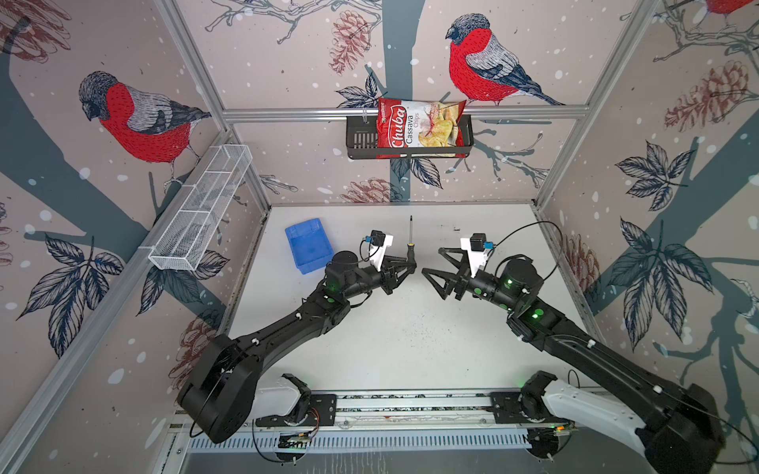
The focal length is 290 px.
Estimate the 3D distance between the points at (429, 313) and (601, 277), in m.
0.56
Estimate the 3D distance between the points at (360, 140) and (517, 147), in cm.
58.8
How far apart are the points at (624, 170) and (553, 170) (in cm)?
32.7
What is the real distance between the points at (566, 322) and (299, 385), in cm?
58.1
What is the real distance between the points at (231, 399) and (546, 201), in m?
1.27
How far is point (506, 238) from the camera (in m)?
0.58
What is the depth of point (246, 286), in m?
0.99
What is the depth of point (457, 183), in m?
1.21
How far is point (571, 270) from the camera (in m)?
1.07
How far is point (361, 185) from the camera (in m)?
1.21
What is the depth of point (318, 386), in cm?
79.3
